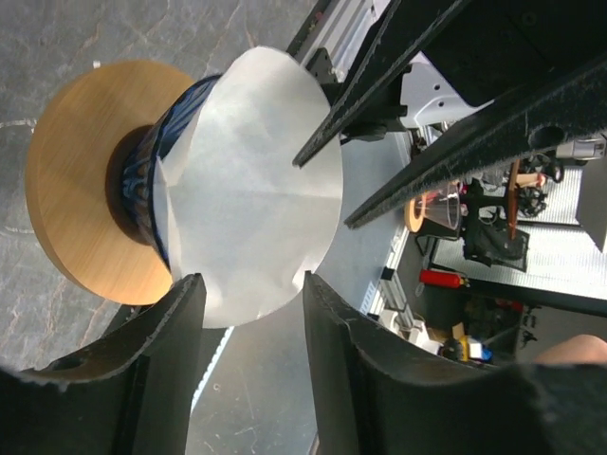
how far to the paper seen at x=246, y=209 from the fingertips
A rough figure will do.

3 centimeters.

